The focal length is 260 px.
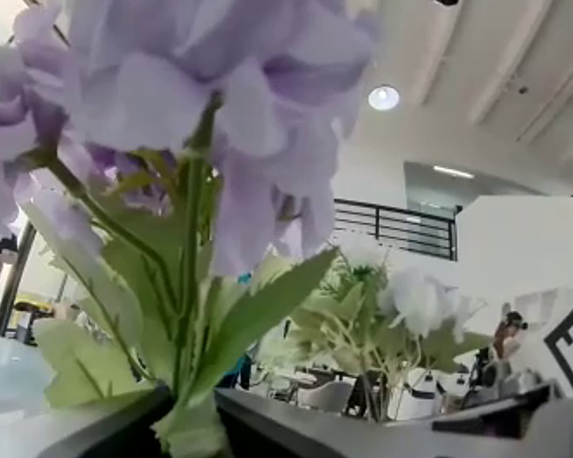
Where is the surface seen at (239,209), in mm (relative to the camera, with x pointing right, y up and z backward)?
(-13, 6, -76)

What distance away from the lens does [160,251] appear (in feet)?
0.276

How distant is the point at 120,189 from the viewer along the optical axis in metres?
0.079

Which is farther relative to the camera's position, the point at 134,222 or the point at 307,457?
the point at 134,222

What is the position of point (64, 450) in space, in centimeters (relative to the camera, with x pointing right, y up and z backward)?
(-5.1, -5.8, -3.6)

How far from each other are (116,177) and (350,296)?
201 millimetres

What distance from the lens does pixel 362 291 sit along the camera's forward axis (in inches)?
9.00

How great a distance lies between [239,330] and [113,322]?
51 millimetres

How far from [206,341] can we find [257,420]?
0.035 m

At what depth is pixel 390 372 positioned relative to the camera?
22.3 cm

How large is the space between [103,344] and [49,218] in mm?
57

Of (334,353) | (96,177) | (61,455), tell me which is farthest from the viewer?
(334,353)

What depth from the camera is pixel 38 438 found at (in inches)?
1.38

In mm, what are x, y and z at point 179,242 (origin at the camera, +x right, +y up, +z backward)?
(-37, -4, -86)

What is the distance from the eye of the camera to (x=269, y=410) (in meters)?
0.079

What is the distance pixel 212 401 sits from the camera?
0.082 meters

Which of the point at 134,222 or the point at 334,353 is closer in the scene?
the point at 134,222

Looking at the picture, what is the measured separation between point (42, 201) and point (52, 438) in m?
0.084

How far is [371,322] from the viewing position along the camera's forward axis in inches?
8.92

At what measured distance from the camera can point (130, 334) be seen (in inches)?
3.27

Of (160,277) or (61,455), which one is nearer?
(61,455)

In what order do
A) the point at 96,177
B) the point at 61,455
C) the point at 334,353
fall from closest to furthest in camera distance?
the point at 61,455
the point at 96,177
the point at 334,353
